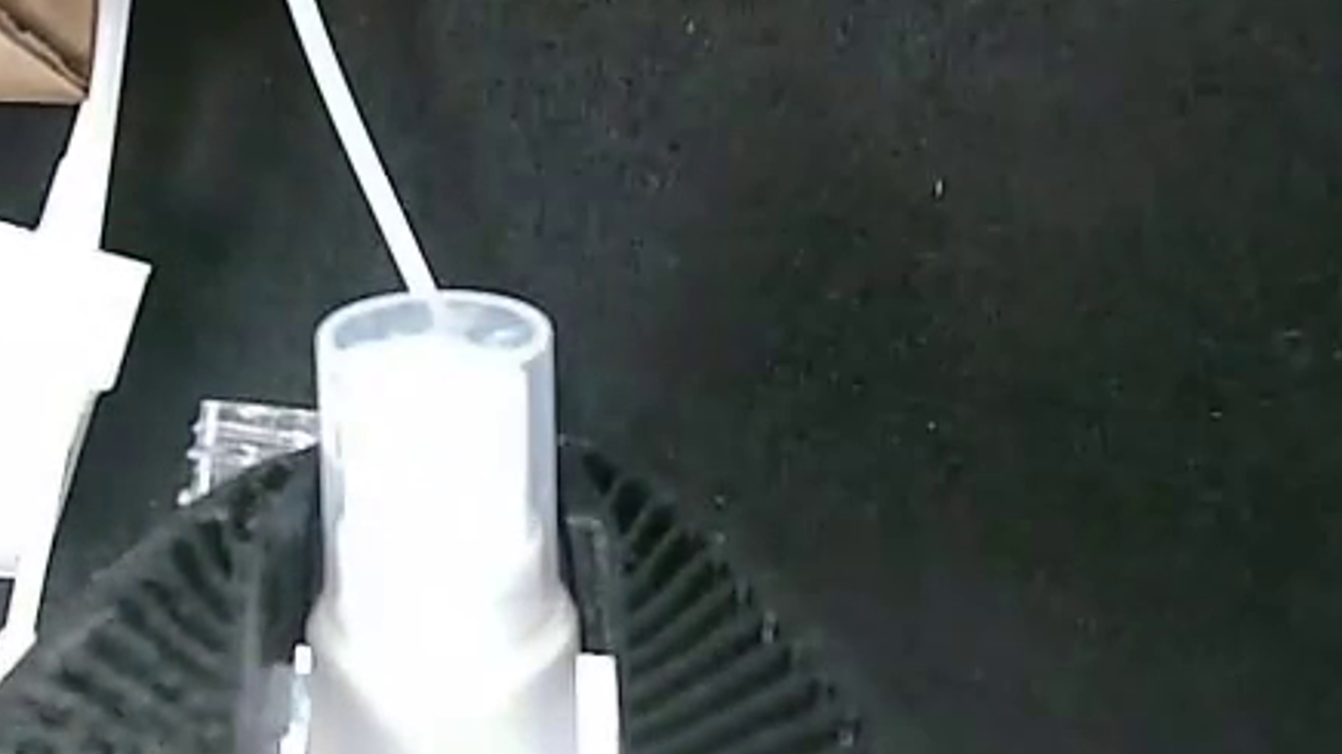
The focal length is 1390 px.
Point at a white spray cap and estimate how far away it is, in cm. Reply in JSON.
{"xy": [441, 632], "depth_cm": 11.6}
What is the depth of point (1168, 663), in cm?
17.3
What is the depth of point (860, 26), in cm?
18.1
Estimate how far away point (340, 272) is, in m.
0.178
